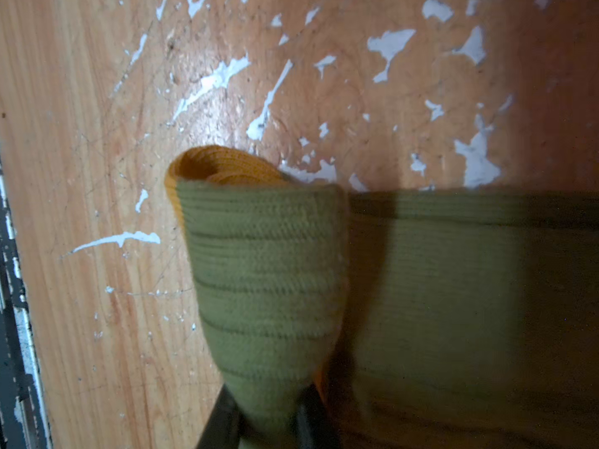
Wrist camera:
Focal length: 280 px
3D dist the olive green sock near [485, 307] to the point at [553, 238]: 1.0 inches
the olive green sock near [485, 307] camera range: 3.8 inches
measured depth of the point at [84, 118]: 4.5 inches
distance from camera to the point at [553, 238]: 3.6 inches
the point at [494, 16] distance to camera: 3.5 inches
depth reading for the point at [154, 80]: 4.2 inches
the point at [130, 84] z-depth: 4.3 inches
